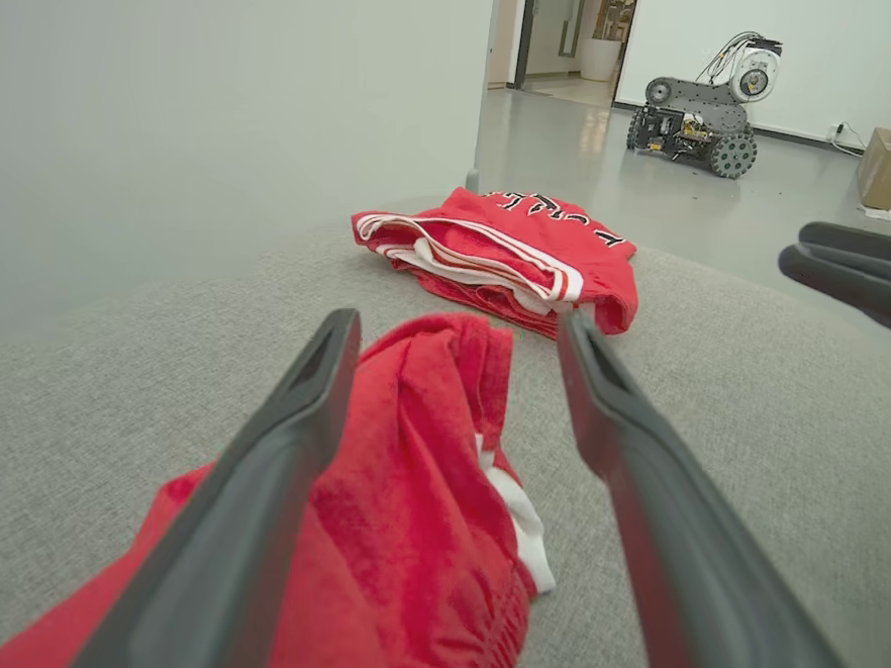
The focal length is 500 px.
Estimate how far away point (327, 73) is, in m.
0.73
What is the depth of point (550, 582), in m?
0.17
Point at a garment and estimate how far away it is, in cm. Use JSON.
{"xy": [504, 252], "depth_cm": 34.2}
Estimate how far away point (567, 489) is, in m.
0.21
